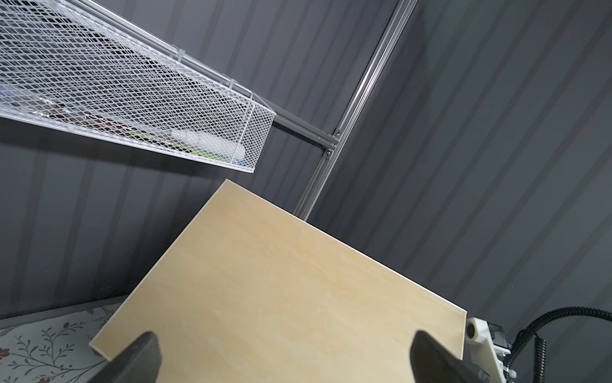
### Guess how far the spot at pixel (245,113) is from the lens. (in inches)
15.2 inches

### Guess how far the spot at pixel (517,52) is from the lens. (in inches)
23.8 inches

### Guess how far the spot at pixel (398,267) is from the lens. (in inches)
27.3 inches

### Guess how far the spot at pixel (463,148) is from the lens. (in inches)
25.2 inches

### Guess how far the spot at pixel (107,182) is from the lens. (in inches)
15.8 inches

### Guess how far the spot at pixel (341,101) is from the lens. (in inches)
29.5 inches

